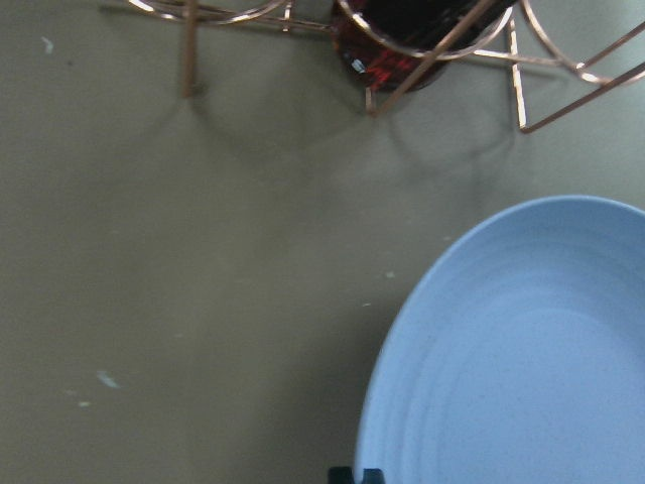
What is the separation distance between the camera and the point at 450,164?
0.24 m

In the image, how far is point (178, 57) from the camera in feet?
0.70

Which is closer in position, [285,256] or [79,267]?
[79,267]

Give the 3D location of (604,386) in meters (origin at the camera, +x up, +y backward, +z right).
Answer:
(-0.067, -0.220, 0.132)

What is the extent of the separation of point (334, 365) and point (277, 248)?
0.06 m

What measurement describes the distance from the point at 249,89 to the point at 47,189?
9.7 centimetres

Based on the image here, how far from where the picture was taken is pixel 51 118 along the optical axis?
0.19 metres

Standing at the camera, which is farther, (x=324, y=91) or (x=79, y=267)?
(x=324, y=91)

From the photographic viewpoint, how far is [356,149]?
23.0 cm

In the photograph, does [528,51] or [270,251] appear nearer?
[270,251]

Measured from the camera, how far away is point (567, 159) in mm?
267

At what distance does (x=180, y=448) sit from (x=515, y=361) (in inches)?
5.79

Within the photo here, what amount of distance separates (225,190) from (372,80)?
0.290 ft

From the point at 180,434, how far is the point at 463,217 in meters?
0.17

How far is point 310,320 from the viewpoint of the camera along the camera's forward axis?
0.687 feet

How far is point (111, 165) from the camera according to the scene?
197 millimetres

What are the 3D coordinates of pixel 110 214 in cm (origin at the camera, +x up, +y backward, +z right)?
(1.3, -19.4, -8.8)

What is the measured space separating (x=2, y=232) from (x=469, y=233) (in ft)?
0.60

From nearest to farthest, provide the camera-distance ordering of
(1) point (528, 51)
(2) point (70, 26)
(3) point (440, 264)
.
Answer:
(3) point (440, 264)
(2) point (70, 26)
(1) point (528, 51)

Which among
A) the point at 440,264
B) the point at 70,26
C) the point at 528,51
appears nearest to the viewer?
the point at 440,264

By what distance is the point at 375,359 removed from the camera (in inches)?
8.47

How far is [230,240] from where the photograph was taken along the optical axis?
0.21m

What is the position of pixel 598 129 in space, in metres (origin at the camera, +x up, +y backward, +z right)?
(0.068, -0.277, 0.163)
